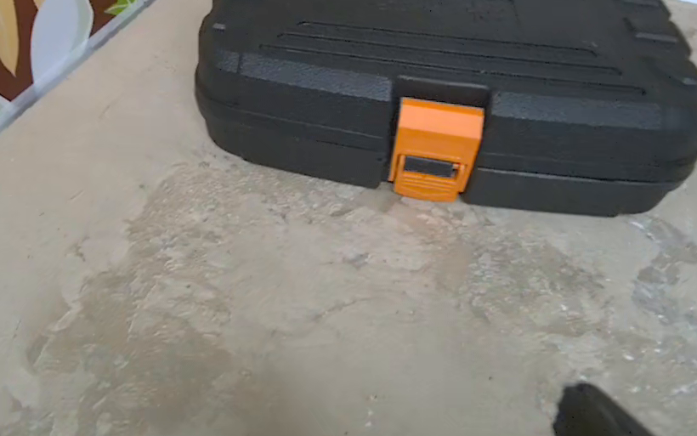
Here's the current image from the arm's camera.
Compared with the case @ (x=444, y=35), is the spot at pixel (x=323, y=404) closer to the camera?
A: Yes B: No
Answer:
A
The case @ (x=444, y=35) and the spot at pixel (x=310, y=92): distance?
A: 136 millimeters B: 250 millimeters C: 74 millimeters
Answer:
C
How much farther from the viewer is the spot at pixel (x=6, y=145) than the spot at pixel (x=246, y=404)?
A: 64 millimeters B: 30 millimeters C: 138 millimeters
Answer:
A
